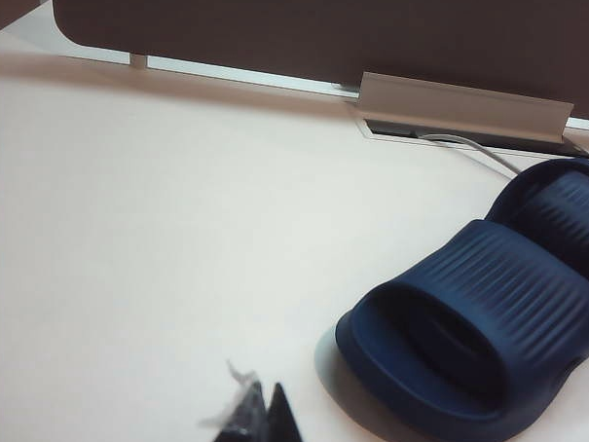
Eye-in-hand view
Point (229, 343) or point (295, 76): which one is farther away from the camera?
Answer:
Point (295, 76).
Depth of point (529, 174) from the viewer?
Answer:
Approx. 0.316 m.
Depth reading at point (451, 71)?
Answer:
Approx. 0.689 m.
